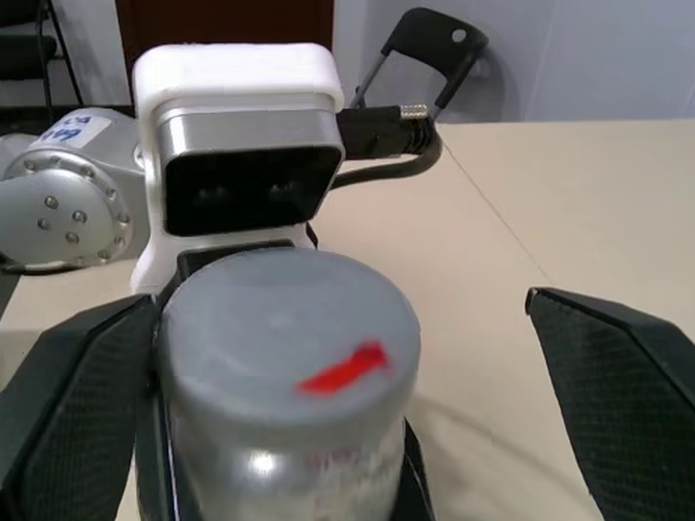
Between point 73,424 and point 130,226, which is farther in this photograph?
point 130,226

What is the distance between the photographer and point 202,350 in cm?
8.9

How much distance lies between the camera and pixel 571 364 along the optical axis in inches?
3.59

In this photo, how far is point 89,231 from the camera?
0.219 meters

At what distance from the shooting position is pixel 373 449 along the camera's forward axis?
8.8cm

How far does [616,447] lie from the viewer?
79 millimetres

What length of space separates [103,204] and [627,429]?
19.7 centimetres

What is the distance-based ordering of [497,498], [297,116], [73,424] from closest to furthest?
[73,424] → [297,116] → [497,498]

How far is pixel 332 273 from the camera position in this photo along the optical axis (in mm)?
109

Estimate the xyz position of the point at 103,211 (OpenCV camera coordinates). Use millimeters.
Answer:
(-98, -20, 214)

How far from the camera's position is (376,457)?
9.1cm

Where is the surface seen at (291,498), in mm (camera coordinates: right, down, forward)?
(-9, 37, 85)

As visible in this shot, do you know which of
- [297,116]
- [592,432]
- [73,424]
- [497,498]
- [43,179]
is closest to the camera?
[73,424]

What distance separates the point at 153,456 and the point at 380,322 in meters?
0.051

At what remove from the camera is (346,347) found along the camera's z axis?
0.089 metres

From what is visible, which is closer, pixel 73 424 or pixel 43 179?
pixel 73 424

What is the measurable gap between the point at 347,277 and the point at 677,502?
6.1cm

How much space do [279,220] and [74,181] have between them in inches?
4.39

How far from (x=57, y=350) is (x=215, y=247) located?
0.078 m

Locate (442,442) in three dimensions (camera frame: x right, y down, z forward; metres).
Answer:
(0.052, 0.101, 0.313)

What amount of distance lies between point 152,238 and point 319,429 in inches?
3.35

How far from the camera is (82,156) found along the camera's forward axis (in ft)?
0.674

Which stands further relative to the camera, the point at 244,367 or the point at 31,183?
the point at 31,183
